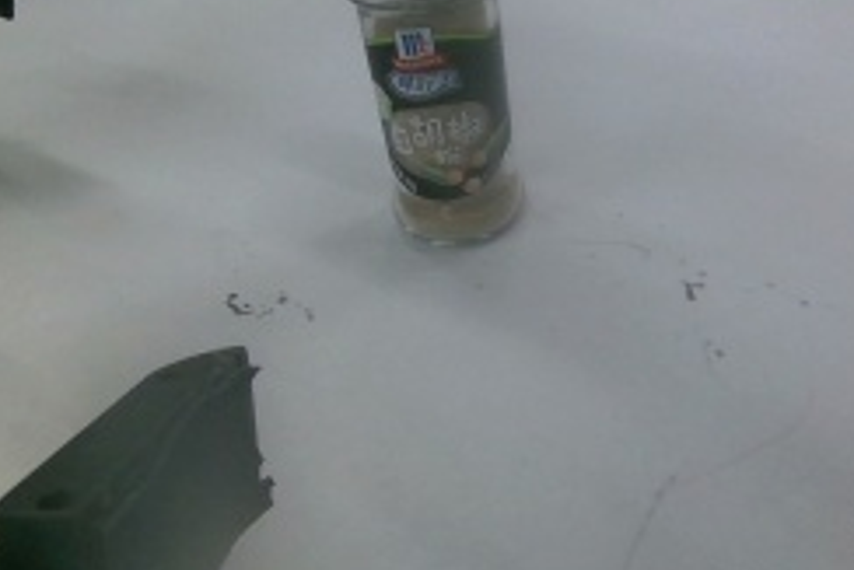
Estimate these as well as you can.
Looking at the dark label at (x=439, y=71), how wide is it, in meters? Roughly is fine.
0.03 metres
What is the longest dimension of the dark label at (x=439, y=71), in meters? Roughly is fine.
0.05 metres
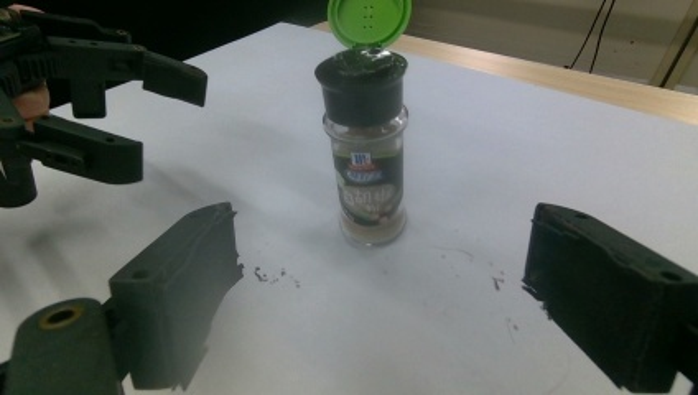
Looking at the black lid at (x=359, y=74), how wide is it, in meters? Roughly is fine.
0.03 metres
